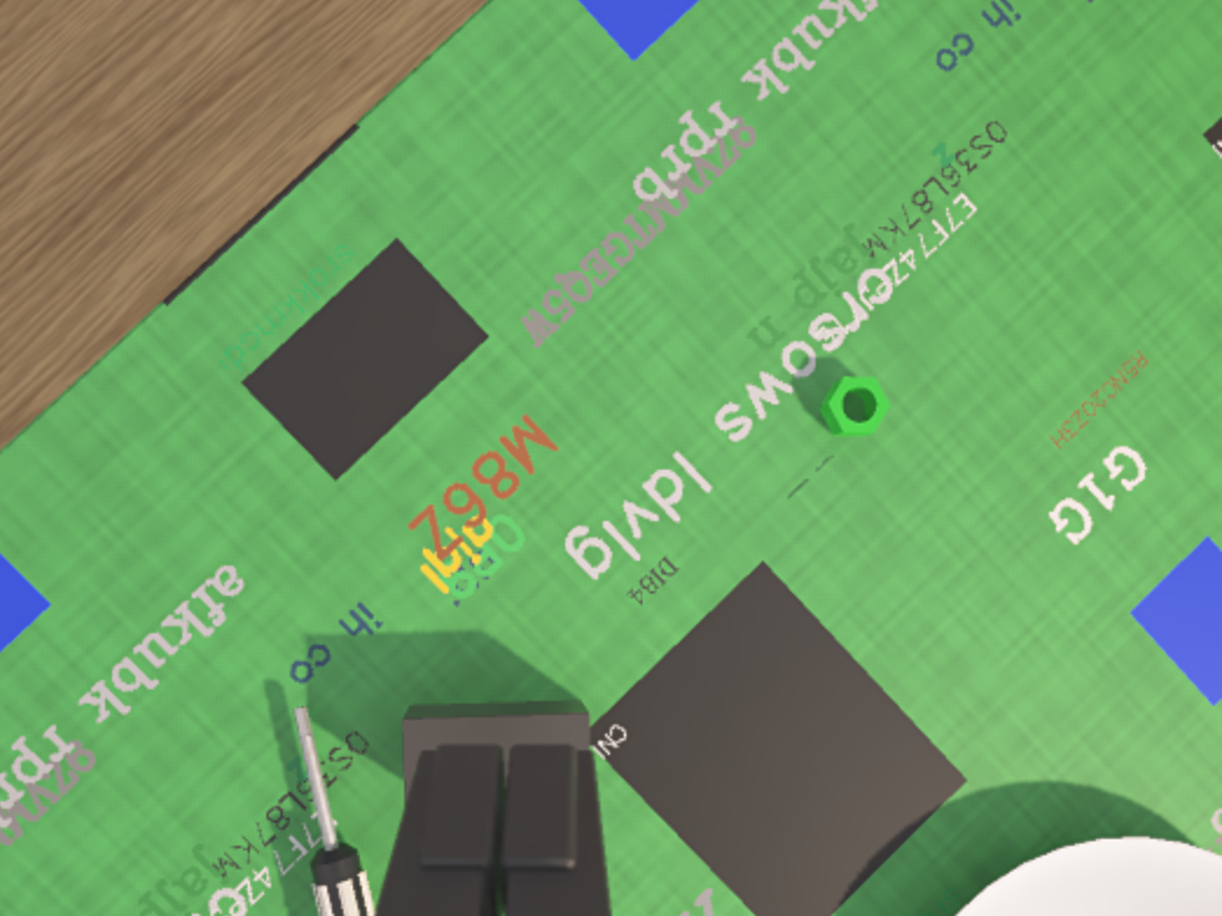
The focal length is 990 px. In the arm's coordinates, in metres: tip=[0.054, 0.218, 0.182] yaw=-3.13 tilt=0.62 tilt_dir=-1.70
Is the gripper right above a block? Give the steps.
Block: pixel (491, 727)
Where the gripper would land if it went straight down: (498, 646)
Offset right in the image ~ -0.002 m
Offset up in the image ~ -0.024 m
Image right, in the arm's axes = (cos(yaw), sin(yaw)) = (cos(-3.13), sin(-3.13)) = (-1.000, -0.012)
Image up, in the arm's axes = (-sin(yaw), cos(yaw)) = (0.012, -1.000)
Move = offset right * image right + offset up * image up = -0.002 * (-1.000, -0.012) + (-0.024) * (0.012, -1.000) = (0.002, 0.024) m
Goal = tip + move = (0.054, 0.218) + (0.002, 0.024) = (0.056, 0.242) m
Distance to move = sqrt(0.002**2 + 0.024**2) = 0.024 m
Lined up (within 0.02 m)? 0.024 >= 0.02, so no
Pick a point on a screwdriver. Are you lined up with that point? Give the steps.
Screwdriver: pixel (335, 868)
Where the gripper would land if it went straight down: (498, 646)
Offset right in the image ~ -0.054 m
Offset up in the image ~ -0.072 m
Image right, in the arm's axes = (cos(yaw), sin(yaw)) = (cos(-3.13), sin(-3.13)) = (-1.000, -0.012)
Image up, in the arm's axes = (-sin(yaw), cos(yaw)) = (0.012, -1.000)
Move = offset right * image right + offset up * image up = -0.054 * (-1.000, -0.012) + (-0.072) * (0.012, -1.000) = (0.053, 0.073) m
Goal = tip + move = (0.054, 0.218) + (0.053, 0.073) = (0.107, 0.291) m
Distance to move = sqrt(0.053**2 + 0.073**2) = 0.090 m
Lined up (within 0.02 m)? 0.090 >= 0.02, so no
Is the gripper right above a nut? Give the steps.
Nut: pixel (870, 398)
Where the gripper would land if it went straight down: (498, 646)
Offset right in the image ~ 0.132 m
Offset up in the image ~ 0.087 m
Image right, in the arm's axes = (cos(yaw), sin(yaw)) = (cos(-3.13), sin(-3.13)) = (-1.000, -0.012)
Image up, in the arm's axes = (-sin(yaw), cos(yaw)) = (0.012, -1.000)
Move = offset right * image right + offset up * image up = 0.132 * (-1.000, -0.012) + 0.087 * (0.012, -1.000) = (-0.131, -0.089) m
Goal = tip + move = (0.054, 0.218) + (-0.131, -0.089) = (-0.077, 0.129) m
Distance to move = sqrt((-0.131)**2 + (-0.089)**2) = 0.158 m
Lined up (within 0.02 m)? 0.158 >= 0.02, so no
